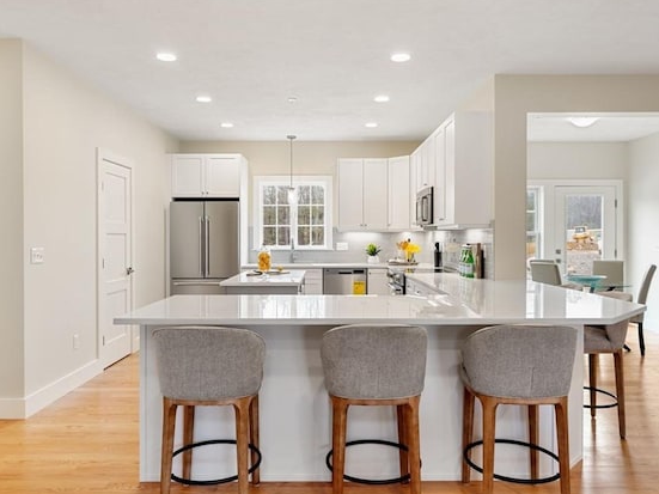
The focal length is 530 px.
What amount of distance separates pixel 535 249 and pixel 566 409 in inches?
221

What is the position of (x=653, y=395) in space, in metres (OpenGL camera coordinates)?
(2.52, -1.15, -4.03)

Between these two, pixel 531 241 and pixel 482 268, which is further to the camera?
pixel 531 241

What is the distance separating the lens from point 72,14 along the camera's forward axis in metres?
3.26

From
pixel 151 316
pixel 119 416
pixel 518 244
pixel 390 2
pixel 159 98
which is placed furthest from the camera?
pixel 159 98

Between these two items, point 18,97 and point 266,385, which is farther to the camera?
point 18,97

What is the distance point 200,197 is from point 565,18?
16.1ft

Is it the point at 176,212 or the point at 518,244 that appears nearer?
the point at 518,244

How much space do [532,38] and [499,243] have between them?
1.59 metres

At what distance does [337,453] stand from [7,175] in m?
3.02

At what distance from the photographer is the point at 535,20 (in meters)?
3.27

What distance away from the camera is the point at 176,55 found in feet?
12.9

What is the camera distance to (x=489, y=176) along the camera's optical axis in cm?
442

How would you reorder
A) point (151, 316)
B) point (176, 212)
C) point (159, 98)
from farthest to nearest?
point (176, 212) > point (159, 98) > point (151, 316)

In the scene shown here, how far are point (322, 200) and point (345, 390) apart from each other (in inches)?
214

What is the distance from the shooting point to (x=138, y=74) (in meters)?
4.41

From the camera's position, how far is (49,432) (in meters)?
3.39

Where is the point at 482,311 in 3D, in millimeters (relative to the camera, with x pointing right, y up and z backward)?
(735, -310, -2511)

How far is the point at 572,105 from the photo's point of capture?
4376 mm

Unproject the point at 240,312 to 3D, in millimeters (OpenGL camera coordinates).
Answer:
(-422, -315, -2529)

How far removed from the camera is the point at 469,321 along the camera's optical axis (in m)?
2.31

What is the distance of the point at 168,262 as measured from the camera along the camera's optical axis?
6636 mm

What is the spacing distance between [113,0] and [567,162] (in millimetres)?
6327
